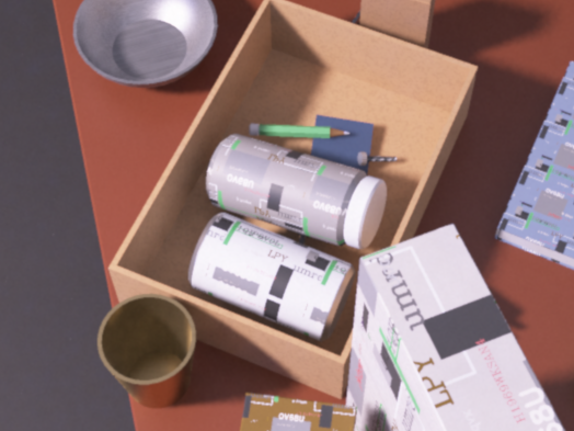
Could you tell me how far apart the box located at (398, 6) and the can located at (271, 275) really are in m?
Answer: around 0.282 m
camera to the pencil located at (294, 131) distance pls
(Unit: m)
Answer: around 1.033 m
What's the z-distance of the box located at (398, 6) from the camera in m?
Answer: around 1.025 m
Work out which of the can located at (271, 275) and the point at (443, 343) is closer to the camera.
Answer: the point at (443, 343)
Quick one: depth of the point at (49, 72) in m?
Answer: around 2.115 m
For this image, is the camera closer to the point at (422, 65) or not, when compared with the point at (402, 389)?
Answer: no
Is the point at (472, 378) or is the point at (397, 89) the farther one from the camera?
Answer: the point at (397, 89)
